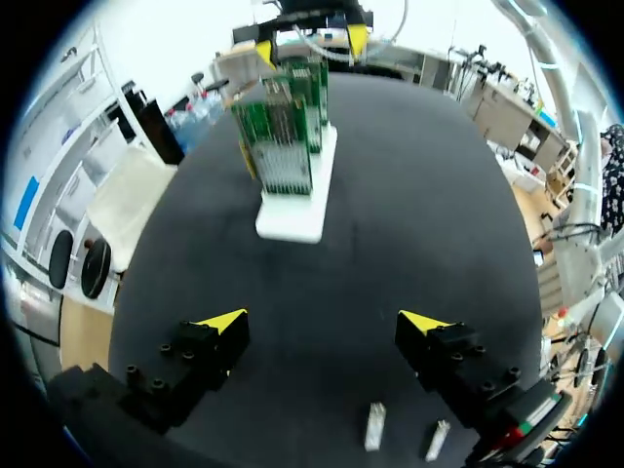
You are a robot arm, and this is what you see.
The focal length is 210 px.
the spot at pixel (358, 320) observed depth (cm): 19
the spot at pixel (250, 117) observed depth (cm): 14
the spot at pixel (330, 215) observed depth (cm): 25
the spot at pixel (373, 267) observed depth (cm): 22
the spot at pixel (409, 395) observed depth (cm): 15
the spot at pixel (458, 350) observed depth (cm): 6
